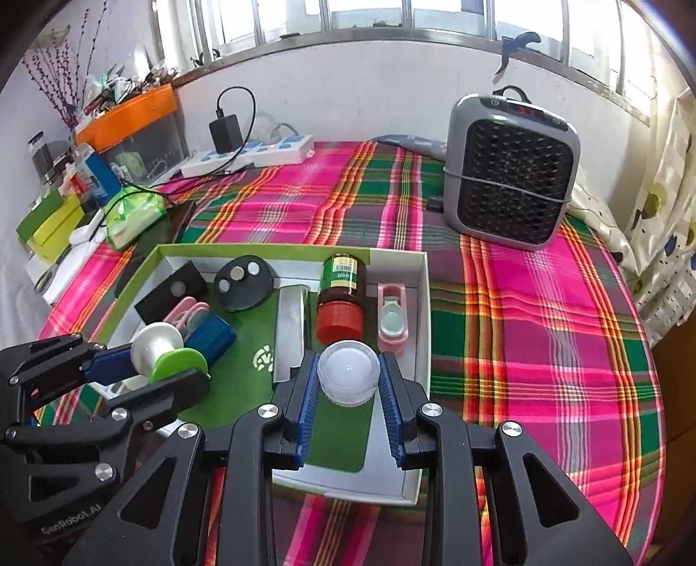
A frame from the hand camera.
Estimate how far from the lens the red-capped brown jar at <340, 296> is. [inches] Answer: Roughly 6.1 inches
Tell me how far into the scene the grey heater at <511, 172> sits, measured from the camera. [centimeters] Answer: Roughly 16.3 centimeters
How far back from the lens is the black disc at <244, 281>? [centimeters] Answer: Roughly 18.6 centimeters
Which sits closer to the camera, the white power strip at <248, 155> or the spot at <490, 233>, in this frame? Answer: The spot at <490, 233>
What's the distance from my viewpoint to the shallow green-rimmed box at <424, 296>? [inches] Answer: Roughly 6.0 inches
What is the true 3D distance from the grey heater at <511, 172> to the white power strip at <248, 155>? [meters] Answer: Roughly 0.371 meters
